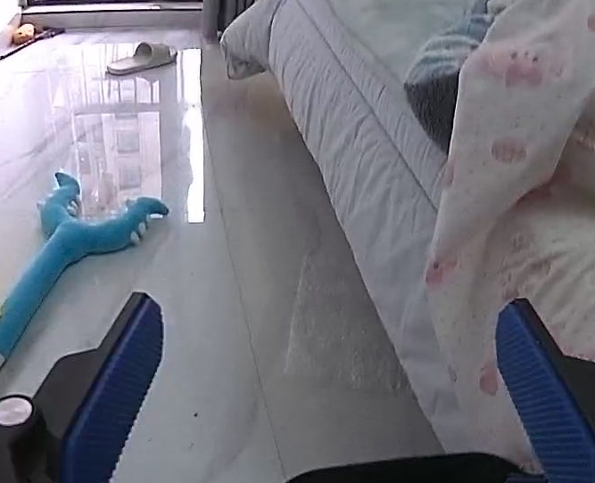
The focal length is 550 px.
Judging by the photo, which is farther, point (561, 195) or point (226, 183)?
point (226, 183)

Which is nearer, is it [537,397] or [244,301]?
[537,397]

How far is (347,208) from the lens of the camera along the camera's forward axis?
746 mm

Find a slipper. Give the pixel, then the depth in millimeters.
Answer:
(141, 59), 1652 millimeters

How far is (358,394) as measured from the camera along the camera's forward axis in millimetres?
787

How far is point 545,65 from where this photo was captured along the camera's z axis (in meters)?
0.394

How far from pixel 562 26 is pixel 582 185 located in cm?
13.8

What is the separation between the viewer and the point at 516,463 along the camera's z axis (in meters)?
0.402

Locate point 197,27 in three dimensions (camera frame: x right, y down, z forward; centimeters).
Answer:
(-39.4, -81.3, 197.3)

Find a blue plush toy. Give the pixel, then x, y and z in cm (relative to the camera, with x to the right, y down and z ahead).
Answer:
(74,239), at (-39.8, 0.5, 92.7)

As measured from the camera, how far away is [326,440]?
28.49 inches

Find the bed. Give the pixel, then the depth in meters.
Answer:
[359, 141], 0.722 meters

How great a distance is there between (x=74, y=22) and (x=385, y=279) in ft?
5.988

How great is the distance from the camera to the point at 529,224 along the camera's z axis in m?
0.432

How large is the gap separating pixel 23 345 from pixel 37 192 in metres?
0.423

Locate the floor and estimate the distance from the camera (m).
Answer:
[190,283], 0.936 m

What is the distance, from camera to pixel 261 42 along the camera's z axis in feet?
4.009

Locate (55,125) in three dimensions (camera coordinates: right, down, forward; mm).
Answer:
(-633, -284, 1310)

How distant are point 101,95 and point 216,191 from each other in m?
0.580

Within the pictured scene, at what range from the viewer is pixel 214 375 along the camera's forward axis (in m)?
0.793

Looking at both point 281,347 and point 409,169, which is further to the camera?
point 281,347
